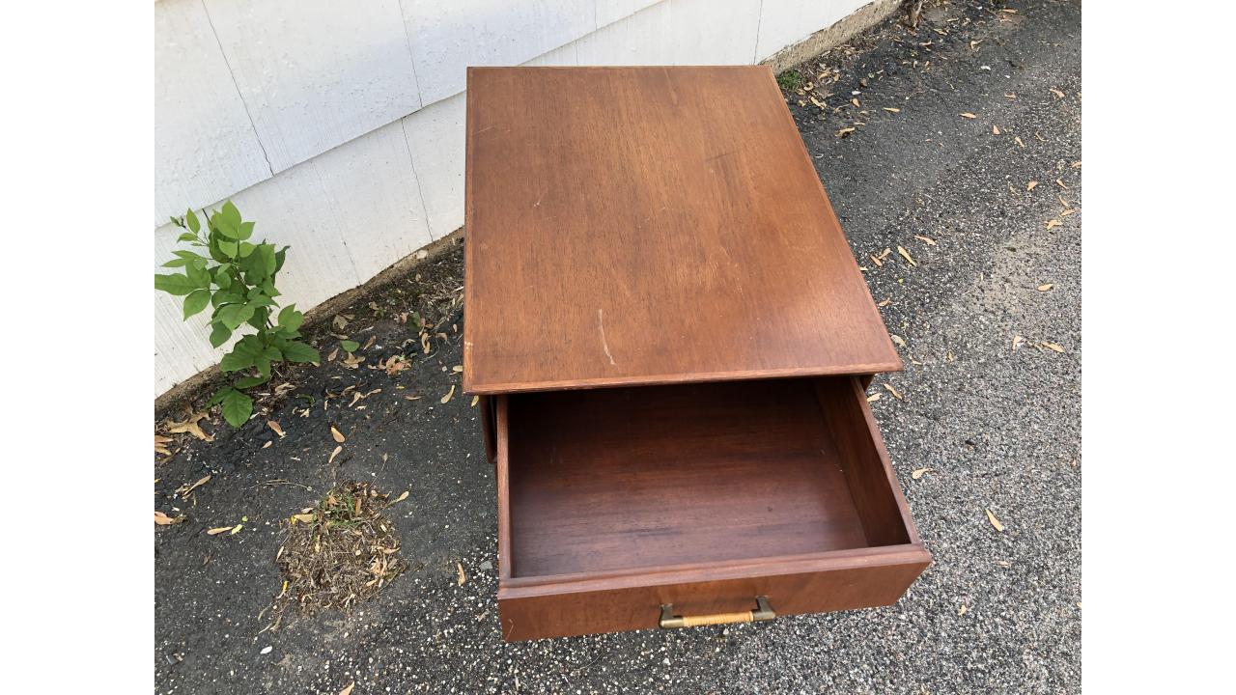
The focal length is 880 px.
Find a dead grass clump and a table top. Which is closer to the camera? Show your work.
Dead grass clump: pixel (339, 552), depth ≈ 120.8 cm
Table top: pixel (649, 236), depth ≈ 98.6 cm
Compare the depths: 98.6 < 120.8
Closer: table top
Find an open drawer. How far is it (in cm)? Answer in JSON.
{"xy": [696, 506], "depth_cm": 99.8}
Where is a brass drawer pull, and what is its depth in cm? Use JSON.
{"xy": [717, 617], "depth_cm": 86.1}
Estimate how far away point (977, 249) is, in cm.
169.0
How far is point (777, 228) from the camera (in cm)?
100.7
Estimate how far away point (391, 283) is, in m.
1.542
